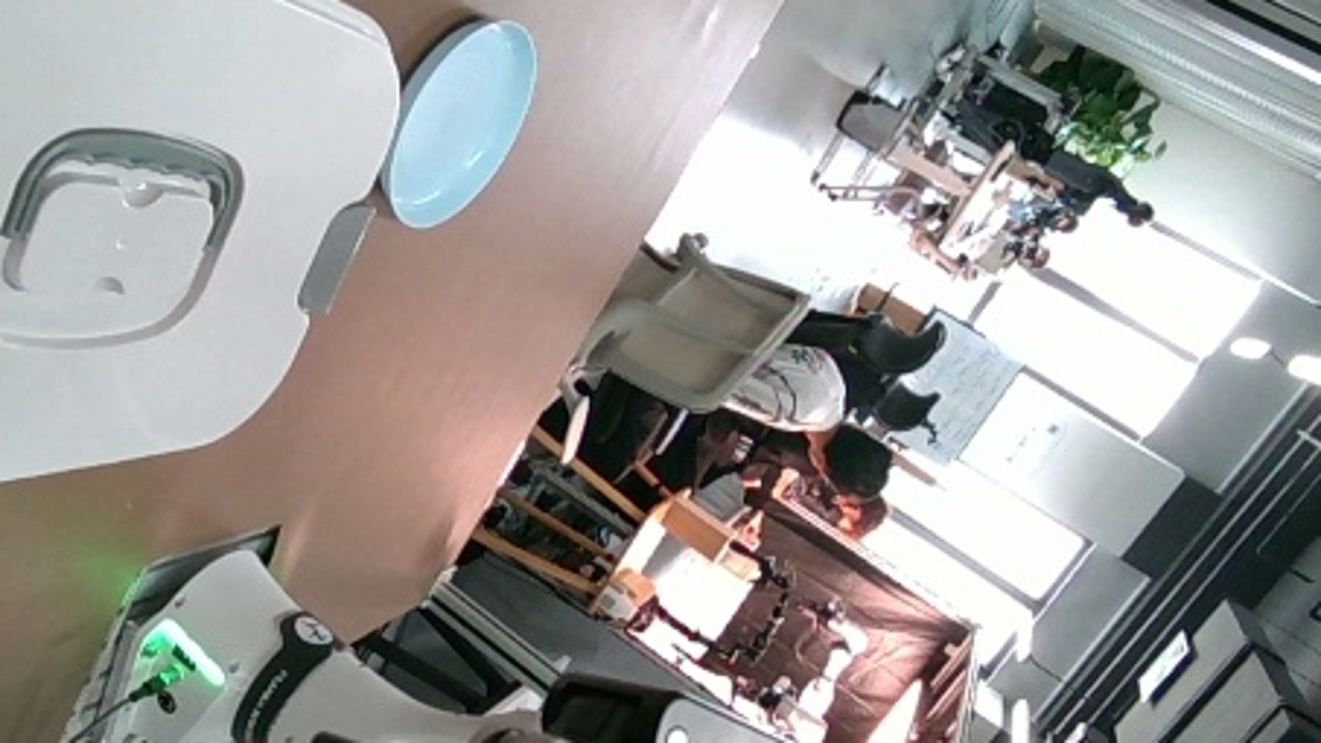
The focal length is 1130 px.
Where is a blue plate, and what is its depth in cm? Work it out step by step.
Position in the image: (470, 88)
Opposite edges: (412, 222), (501, 22)
Size in the image = √((501 - 412)² + (222 - 22)²) = 219 px
Actual size ≈ 17.5 cm
Depth = focal length · actual size / size in the image = 1130 · 17.5 / 219 = 90.3 cm
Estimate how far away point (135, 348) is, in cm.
50.2
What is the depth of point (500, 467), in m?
1.646
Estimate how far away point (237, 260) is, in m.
0.526
